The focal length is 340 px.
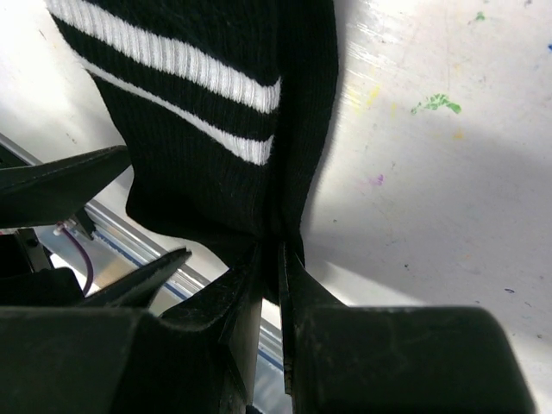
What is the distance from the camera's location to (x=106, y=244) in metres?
0.373

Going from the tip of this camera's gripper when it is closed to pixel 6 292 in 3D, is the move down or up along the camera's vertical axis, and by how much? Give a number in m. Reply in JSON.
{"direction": "down", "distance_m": 0.025}

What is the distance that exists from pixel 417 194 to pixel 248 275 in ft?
0.193

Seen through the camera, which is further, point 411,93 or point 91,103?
point 91,103

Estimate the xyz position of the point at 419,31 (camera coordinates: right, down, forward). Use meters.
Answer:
(0.027, -0.035, 0.067)

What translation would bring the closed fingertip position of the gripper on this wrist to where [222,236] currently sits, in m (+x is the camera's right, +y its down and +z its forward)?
(-0.022, -0.004, 0.003)

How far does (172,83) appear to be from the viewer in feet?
0.295

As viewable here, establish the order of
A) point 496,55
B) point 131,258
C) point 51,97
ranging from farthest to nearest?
1. point 131,258
2. point 51,97
3. point 496,55

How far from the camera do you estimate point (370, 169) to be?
99 millimetres

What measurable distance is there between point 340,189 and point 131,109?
7.9 cm

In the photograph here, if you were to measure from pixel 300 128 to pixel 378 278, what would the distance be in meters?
0.072

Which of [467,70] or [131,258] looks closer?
[467,70]

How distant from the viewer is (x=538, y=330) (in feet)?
0.346

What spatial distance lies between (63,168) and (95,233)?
0.236 metres

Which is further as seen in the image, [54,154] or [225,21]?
[54,154]

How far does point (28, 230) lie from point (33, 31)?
0.110m

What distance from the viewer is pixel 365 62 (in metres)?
0.078

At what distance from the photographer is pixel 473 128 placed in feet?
0.244

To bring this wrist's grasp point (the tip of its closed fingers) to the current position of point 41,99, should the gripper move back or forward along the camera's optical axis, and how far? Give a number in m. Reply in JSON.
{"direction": "forward", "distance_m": 0.054}

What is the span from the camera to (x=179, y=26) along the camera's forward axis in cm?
7.8

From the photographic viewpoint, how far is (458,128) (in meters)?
0.077

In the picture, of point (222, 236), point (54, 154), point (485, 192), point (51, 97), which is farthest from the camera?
point (54, 154)

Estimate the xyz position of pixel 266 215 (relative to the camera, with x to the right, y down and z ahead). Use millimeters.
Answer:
(-6, 4, 127)

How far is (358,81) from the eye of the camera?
8.2cm

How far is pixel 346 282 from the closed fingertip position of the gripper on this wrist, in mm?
37

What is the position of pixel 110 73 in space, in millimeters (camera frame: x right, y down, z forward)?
(-51, -39, 99)

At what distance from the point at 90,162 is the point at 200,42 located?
0.364 feet
